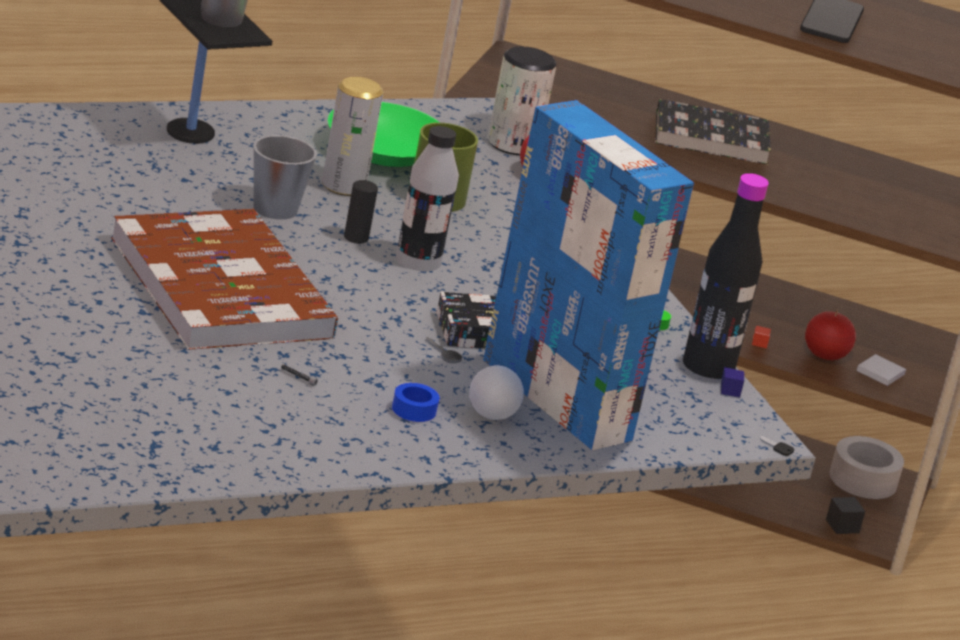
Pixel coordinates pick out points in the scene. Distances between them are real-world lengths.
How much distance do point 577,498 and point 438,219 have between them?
129.0 cm

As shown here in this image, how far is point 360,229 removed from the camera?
135.04 inches

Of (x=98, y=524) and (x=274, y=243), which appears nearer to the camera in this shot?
(x=98, y=524)

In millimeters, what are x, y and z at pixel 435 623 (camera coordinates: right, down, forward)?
(-63, 427, 4231)

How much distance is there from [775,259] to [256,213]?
219.4 cm

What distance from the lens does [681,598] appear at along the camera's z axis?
4402 millimetres

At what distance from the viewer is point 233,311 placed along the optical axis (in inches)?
125.62

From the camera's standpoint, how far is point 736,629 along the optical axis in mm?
4356

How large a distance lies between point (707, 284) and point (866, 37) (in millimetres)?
1165

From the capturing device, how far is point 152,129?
11.830 feet

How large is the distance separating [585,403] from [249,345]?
0.366 m

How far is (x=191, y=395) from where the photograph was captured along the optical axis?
307.8 cm

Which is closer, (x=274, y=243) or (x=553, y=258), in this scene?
(x=553, y=258)

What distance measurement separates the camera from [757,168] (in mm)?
4489

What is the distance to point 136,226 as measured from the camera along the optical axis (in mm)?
3320

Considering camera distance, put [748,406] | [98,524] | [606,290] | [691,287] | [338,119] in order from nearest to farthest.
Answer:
1. [98,524]
2. [606,290]
3. [748,406]
4. [338,119]
5. [691,287]

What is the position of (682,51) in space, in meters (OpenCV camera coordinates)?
(0.420, -0.556, 6.228)
